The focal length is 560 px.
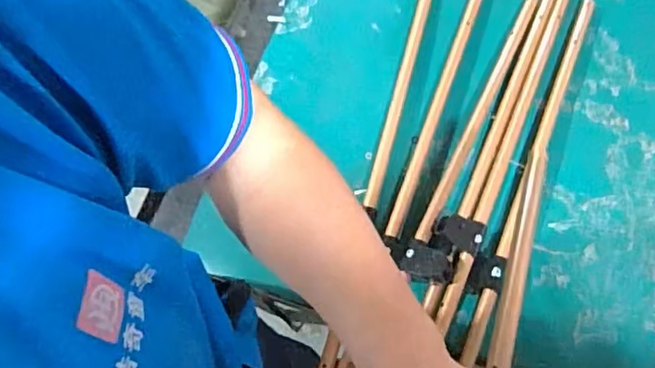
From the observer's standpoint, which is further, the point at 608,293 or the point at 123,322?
the point at 608,293

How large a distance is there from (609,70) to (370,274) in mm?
539

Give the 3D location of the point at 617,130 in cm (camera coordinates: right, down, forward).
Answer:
(37.2, -7.0, 68.7)

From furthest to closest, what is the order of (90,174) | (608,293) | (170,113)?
(608,293), (170,113), (90,174)

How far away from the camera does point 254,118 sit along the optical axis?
36.8cm

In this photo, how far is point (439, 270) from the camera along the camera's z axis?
1.948 ft

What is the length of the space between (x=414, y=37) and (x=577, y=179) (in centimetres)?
29.1

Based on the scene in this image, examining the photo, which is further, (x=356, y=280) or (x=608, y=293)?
(x=608, y=293)

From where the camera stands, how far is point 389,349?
343 mm

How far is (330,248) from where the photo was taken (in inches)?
13.95

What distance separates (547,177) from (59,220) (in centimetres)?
58.5

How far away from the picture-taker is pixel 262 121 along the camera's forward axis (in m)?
0.372

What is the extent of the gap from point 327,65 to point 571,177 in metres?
0.354

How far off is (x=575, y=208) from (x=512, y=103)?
16.0 centimetres

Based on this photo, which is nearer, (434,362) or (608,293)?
(434,362)

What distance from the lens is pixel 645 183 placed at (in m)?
0.656

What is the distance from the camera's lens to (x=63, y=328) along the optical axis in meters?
0.227

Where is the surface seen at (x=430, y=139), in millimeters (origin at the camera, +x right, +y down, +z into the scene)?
(135, -58, 721)

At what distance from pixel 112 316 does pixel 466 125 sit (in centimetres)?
56.0

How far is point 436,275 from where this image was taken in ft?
1.943

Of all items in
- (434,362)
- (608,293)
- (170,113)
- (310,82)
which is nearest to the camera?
(170,113)

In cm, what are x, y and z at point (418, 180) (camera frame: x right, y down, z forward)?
(11.5, -0.4, 69.2)

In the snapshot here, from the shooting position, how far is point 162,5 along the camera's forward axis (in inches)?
11.86
